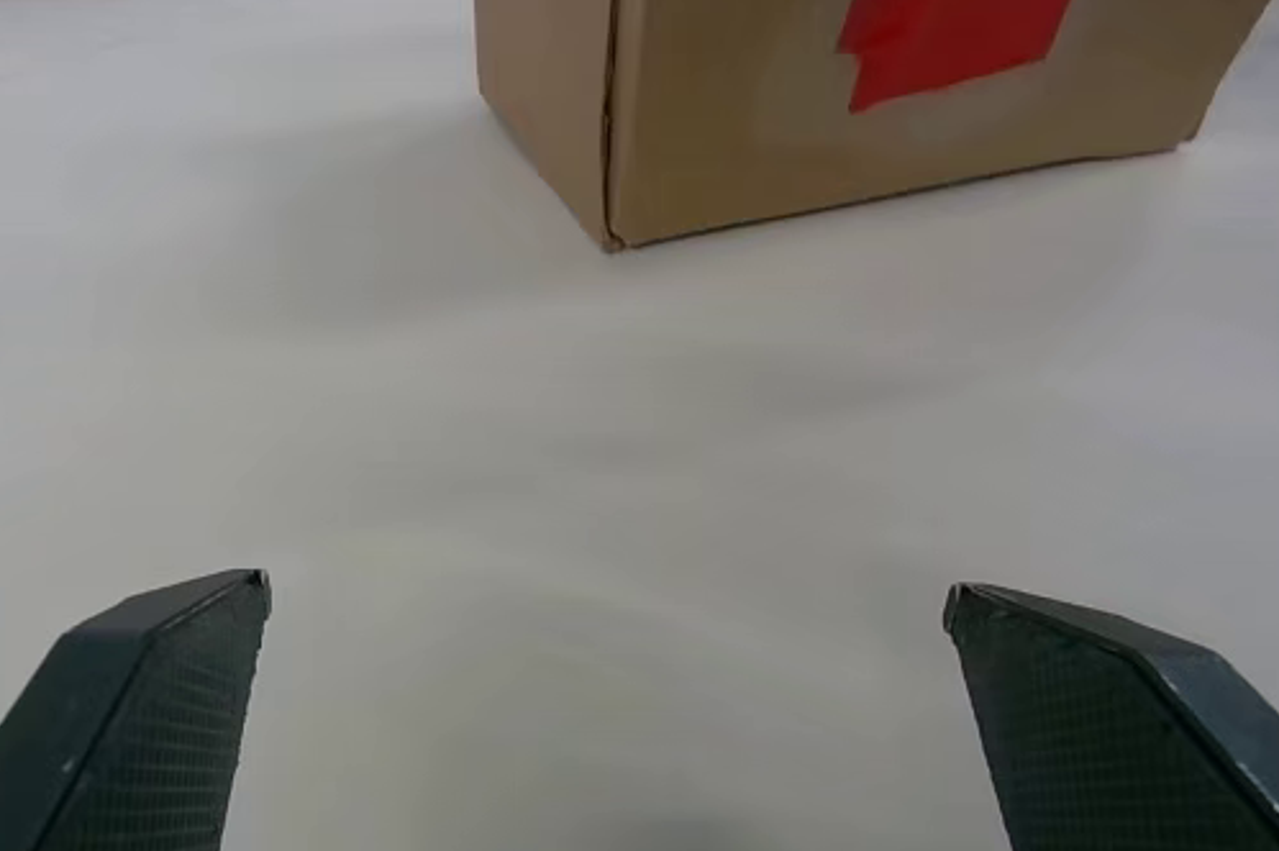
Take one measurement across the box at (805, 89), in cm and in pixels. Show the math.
True size ≈ 17.7 cm
Opposite edges: (483, 89), (1213, 89)
Size in pixels = 1213 − 483 = 730 px
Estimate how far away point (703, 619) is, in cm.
13.8
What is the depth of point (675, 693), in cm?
12.9
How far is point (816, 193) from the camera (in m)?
0.226
